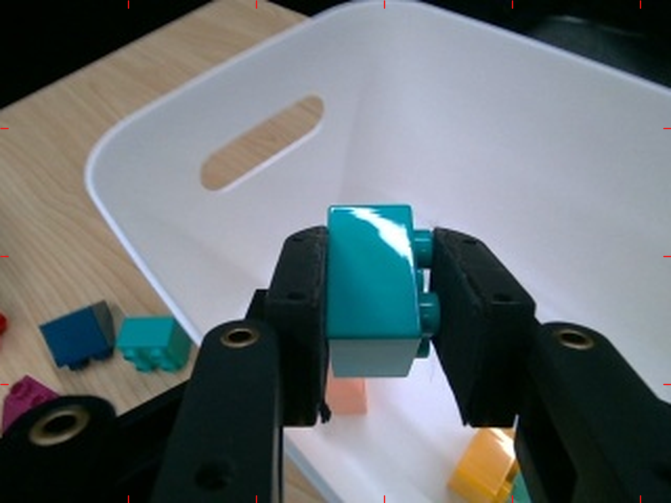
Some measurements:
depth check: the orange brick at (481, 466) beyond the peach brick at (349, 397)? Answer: No
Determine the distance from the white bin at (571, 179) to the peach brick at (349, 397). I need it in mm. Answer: 158 mm
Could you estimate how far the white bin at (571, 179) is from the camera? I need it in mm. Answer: 218 mm
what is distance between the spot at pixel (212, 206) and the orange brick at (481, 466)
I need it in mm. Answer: 181 mm
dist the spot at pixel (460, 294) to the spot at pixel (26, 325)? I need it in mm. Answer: 333 mm
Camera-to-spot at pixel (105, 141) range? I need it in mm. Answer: 182 mm
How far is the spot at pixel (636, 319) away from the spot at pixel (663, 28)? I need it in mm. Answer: 1572 mm
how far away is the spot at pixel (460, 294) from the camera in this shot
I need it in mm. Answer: 84 mm
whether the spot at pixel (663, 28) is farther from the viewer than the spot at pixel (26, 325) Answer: Yes
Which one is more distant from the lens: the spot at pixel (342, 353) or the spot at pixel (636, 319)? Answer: The spot at pixel (636, 319)
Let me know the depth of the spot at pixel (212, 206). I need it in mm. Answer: 243 mm
